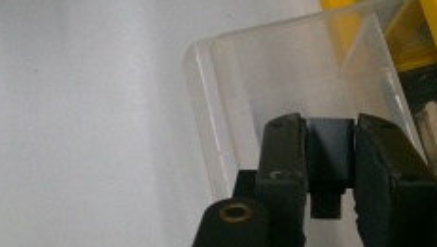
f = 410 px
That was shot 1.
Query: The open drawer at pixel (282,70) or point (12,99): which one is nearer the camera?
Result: Of point (12,99) and the open drawer at pixel (282,70), the one nearer the lens is the open drawer at pixel (282,70).
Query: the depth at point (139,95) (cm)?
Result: The distance from the camera to point (139,95) is 26.8 centimetres.
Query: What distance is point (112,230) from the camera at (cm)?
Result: The scene depth at point (112,230) is 24.9 centimetres.
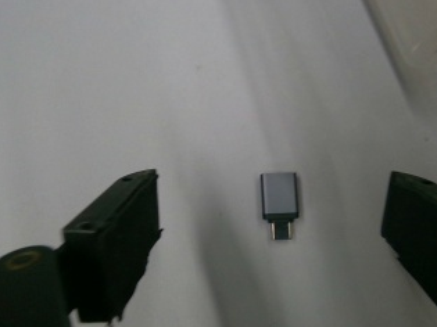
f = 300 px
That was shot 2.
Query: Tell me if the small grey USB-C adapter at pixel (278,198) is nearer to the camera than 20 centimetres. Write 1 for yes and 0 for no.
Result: 1
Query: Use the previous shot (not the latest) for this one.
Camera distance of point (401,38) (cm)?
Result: Along the camera's viewing axis, point (401,38) is 19.8 centimetres out.
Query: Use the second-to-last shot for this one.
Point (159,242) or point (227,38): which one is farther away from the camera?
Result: Of point (159,242) and point (227,38), the one sitting further away is point (159,242).
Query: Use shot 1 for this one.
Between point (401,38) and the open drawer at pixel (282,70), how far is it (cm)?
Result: Measured in 3D, the distance from the open drawer at pixel (282,70) to point (401,38) is 6.4 centimetres.
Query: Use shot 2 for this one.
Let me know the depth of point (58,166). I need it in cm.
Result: From the lens, point (58,166) is about 13.7 centimetres away.
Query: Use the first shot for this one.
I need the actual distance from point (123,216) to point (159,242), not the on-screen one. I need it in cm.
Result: The Euclidean distance from point (123,216) to point (159,242) measures 2.6 centimetres.
